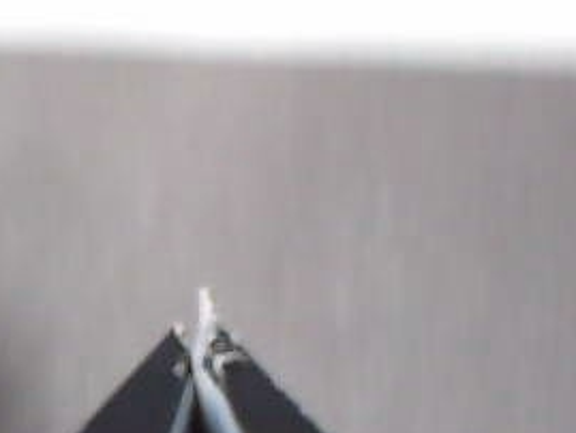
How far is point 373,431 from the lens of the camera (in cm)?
52.7

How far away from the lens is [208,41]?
82.0 centimetres

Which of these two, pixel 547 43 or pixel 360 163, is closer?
pixel 360 163

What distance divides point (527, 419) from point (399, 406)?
0.066m

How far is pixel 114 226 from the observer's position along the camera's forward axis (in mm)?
661

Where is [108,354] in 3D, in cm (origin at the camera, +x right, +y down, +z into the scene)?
(-10.8, 8.3, 57.6)

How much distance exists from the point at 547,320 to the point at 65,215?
1.064 feet

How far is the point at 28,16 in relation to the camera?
84.1cm

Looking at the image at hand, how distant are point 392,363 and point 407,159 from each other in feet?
0.599

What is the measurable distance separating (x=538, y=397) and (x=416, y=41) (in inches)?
13.60

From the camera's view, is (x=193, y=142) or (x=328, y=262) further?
(x=193, y=142)

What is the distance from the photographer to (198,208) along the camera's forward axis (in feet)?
2.195

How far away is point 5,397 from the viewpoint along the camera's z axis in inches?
21.83

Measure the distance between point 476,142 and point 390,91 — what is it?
0.089 metres

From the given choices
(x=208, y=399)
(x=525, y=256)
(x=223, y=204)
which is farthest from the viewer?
(x=223, y=204)

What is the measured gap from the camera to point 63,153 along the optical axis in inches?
28.48

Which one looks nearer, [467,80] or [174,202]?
[174,202]

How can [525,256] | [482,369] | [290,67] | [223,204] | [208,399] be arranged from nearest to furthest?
[208,399] < [482,369] < [525,256] < [223,204] < [290,67]

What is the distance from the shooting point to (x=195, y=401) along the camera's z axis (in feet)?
0.362

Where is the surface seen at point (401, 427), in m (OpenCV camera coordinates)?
(0.059, 0.112, 0.528)

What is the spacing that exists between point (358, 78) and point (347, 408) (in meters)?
0.319

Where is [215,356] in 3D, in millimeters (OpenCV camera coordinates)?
(-9, 17, 119)

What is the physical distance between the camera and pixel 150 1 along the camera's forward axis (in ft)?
2.651
